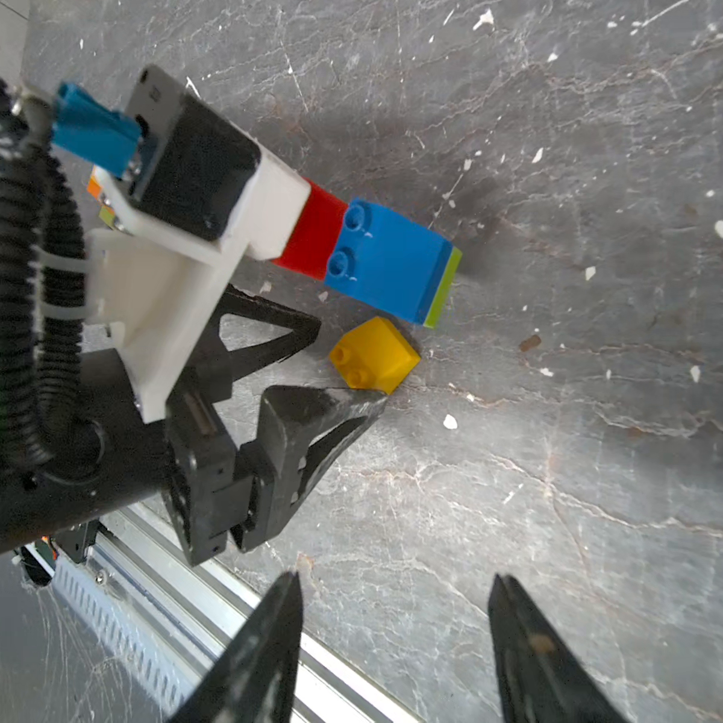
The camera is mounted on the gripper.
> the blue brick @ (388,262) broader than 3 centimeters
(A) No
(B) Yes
(B) Yes
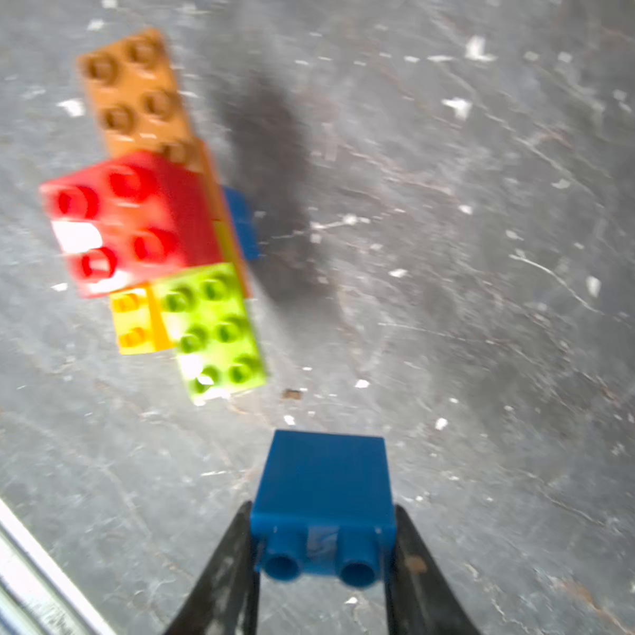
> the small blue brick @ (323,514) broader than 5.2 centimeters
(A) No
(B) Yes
(A) No
